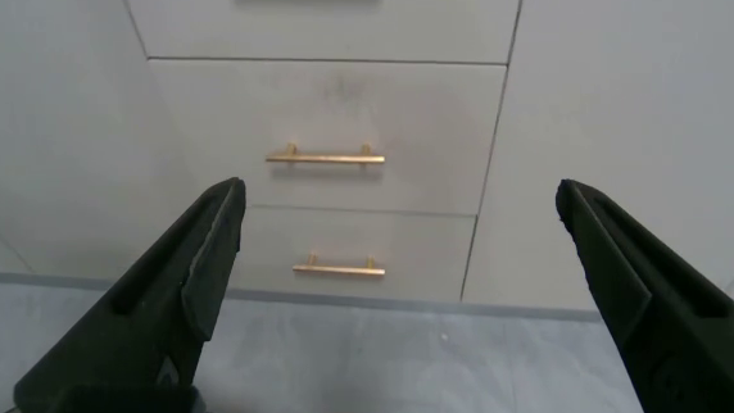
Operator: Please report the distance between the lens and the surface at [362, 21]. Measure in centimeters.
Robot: 42.1 cm.
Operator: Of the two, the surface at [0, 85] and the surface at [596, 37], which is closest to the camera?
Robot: The surface at [596, 37].
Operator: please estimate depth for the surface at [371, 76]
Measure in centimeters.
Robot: 46.4 cm.
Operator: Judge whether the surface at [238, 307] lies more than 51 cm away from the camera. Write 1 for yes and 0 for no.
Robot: 1
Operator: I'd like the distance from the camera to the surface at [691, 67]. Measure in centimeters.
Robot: 42.3 cm.
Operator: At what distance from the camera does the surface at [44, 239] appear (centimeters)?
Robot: 77.5 cm.
